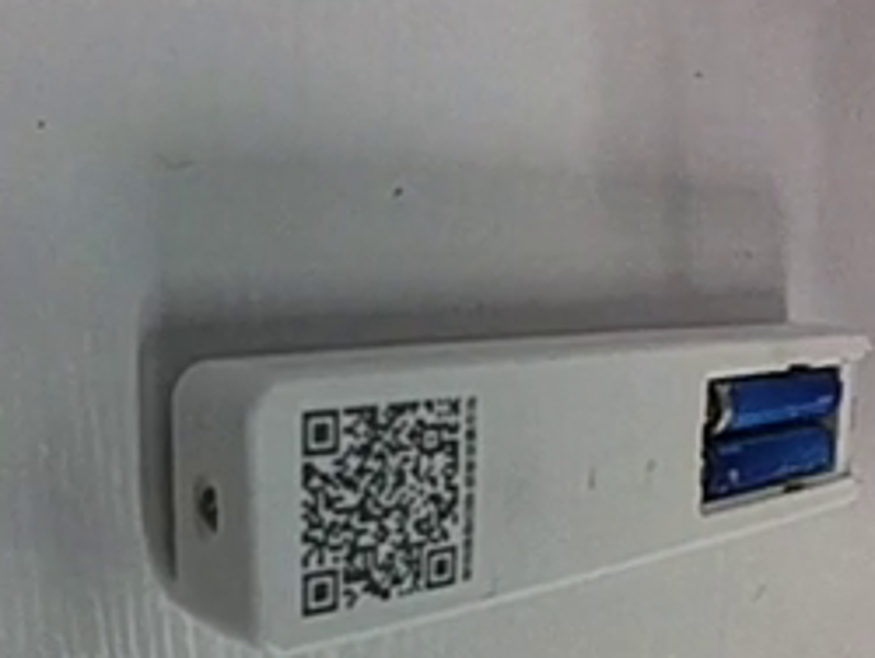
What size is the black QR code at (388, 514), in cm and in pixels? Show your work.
Actual size: about 2.6 cm
Edges: (388, 404), (388, 600)
Size in the image = 600 - 404 = 196 px
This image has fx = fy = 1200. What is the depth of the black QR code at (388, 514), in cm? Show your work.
Depth = focal length * actual size / size in the image = 1200 * 2.6 / 196 = 15.9 cm
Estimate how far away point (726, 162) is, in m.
0.221
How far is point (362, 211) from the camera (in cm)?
17.0
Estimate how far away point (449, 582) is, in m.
0.161
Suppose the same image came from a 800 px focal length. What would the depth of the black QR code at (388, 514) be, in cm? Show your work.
Depth = focal length * actual size / size in the image = 800 * 2.6 / 196 = 10.6 cm
